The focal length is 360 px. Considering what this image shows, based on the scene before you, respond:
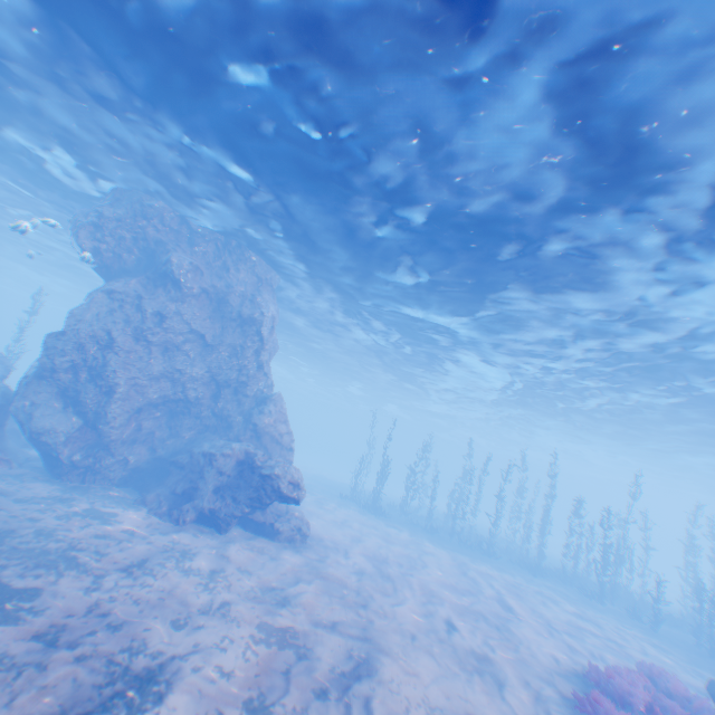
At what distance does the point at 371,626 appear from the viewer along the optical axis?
9789 mm

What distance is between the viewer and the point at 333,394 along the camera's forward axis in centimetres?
7175

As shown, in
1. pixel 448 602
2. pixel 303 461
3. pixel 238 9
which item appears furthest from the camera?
pixel 303 461

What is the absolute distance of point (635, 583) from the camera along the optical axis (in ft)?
115

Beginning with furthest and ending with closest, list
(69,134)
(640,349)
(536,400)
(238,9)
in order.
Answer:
(536,400) → (640,349) → (69,134) → (238,9)

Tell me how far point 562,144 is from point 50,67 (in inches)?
608

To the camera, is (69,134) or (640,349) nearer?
(69,134)

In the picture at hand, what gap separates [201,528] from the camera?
42.7 feet

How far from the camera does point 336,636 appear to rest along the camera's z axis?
873cm

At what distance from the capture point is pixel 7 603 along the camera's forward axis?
21.2 feet

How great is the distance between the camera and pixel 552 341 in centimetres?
1906

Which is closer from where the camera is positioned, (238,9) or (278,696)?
(278,696)

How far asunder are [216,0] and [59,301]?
72.4 metres

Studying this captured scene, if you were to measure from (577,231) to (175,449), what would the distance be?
1783cm

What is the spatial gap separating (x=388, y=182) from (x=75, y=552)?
13.5 m

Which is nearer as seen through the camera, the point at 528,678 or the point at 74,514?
the point at 528,678

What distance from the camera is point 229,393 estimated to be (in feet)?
57.9

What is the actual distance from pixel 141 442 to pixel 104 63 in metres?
13.6

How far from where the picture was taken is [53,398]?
13.7m

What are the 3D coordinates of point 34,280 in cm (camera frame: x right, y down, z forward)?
(-4538, -1074, 5016)

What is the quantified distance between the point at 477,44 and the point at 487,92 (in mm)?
1026

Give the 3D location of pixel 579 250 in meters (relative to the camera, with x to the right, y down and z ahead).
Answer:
(7.43, -3.57, 11.98)

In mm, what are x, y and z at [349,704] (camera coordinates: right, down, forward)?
(-154, 6383, 6578)
